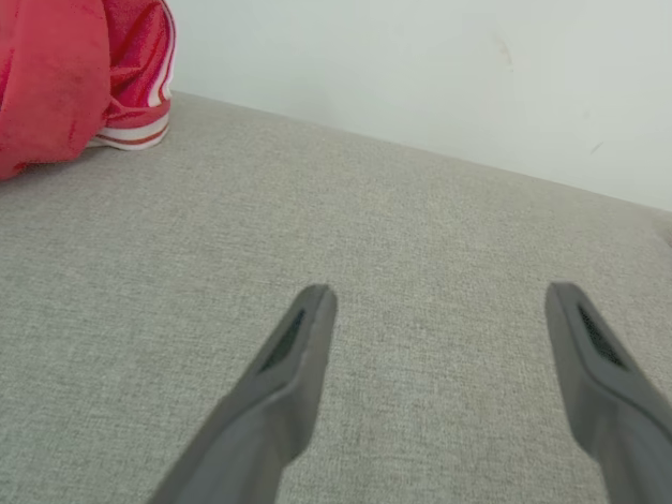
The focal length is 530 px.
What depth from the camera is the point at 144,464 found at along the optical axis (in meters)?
0.19

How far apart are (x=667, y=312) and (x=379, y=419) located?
0.645ft

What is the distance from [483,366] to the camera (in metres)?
0.24

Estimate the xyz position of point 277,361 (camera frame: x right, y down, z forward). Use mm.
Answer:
(-9, 18, 89)

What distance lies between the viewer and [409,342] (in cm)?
24.1

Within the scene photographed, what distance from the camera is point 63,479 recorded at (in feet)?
0.60

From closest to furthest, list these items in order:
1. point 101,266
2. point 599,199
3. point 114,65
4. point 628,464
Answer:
point 628,464
point 101,266
point 114,65
point 599,199

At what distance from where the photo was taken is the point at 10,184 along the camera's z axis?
29.9 centimetres

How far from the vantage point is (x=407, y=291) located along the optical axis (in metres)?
0.27

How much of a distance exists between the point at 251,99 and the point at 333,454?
1.665 ft

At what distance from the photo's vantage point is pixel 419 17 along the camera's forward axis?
0.56 metres

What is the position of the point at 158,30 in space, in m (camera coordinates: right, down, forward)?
(-0.106, -0.133, 0.330)

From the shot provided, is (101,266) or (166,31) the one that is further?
(166,31)

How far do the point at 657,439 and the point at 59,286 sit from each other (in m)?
0.24

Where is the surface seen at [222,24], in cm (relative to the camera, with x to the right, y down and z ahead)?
(-12.3, -24.7, 58.6)

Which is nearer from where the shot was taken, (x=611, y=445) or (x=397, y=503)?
(x=611, y=445)

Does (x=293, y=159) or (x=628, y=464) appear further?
(x=293, y=159)

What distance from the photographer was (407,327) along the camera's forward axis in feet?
0.81

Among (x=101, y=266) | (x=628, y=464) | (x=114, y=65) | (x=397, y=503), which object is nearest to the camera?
(x=628, y=464)

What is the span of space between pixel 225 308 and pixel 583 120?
0.53 metres

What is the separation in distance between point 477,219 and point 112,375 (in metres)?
0.23

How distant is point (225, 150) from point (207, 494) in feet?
1.05

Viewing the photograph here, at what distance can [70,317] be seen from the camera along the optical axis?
23.0 cm
